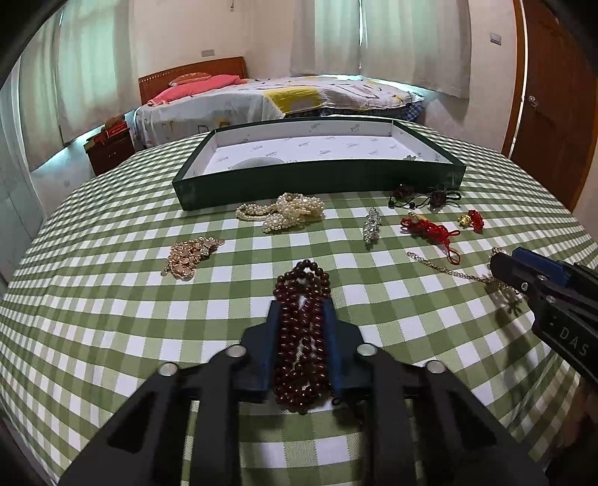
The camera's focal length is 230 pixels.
[INFO] measured depth of the spot at pixel 171,188: 262 mm
[INFO] depth at the spot at pixel 302,123: 359 mm
[INFO] farther item, the spot at pixel 131,364 vs the spot at pixel 397,255: The spot at pixel 397,255
[INFO] the spot at pixel 187,328 distance from lens: 124 mm
[INFO] nearer to lens (the spot at pixel 339,179 / the spot at pixel 256,374): The spot at pixel 256,374
[INFO] direct distance the spot at pixel 397,255–the spot at pixel 256,374: 134 mm
